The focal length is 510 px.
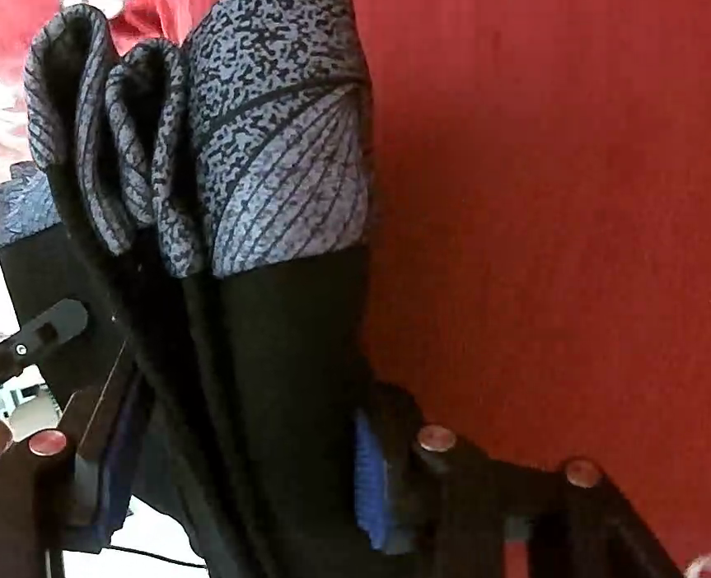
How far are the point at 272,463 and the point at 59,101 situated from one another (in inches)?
3.39

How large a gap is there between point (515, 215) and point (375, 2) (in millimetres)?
104

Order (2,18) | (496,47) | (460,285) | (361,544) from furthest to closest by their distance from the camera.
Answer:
(2,18) > (460,285) > (496,47) > (361,544)

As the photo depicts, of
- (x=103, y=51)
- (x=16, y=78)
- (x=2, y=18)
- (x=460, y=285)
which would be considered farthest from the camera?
(x=16, y=78)

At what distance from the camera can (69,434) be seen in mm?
80

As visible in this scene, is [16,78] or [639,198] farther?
[16,78]

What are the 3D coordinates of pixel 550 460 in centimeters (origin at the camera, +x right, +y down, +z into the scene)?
(7.3, 6.3, 17.0)

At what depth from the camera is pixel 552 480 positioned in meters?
0.084

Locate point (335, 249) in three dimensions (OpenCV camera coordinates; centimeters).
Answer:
(-0.4, -0.7, 9.1)

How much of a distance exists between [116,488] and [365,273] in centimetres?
6.0

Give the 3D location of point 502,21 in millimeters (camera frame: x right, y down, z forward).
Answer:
(53, -84, 147)

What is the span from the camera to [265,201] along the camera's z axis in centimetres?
8.7

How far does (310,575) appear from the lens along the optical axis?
0.350 feet

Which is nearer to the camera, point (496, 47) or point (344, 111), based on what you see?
point (344, 111)

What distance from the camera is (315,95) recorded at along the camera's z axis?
0.087 metres

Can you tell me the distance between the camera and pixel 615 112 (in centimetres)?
12.7

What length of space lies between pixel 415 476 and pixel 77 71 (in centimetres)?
10.1

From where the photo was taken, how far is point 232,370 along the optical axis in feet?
0.325

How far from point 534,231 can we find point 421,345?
0.072 meters

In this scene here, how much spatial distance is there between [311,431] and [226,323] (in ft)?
0.089

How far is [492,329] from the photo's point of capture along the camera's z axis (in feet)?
0.590

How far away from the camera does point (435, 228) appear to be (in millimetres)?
191

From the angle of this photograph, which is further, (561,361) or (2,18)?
(2,18)
